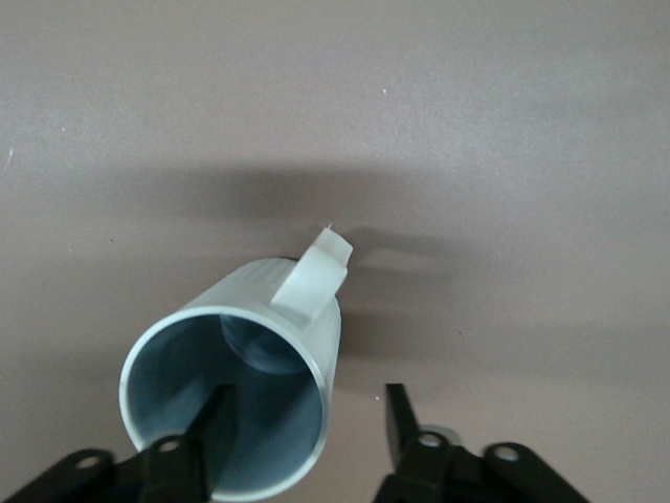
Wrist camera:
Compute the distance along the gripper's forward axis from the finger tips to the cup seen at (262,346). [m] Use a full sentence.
Looking down the gripper's axis, the fingertips are behind the cup seen at (262,346) by 0.08m.
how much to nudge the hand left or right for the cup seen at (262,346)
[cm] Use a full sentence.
To line the gripper up with the cup seen at (262,346), it needs to move 3cm left.
